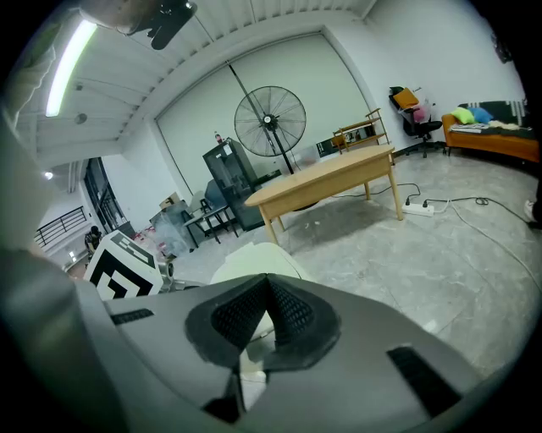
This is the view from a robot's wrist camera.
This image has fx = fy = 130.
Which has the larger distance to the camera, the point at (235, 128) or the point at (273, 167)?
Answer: the point at (273, 167)
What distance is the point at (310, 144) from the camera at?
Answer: approx. 1.47 m
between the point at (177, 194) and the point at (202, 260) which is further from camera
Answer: the point at (177, 194)
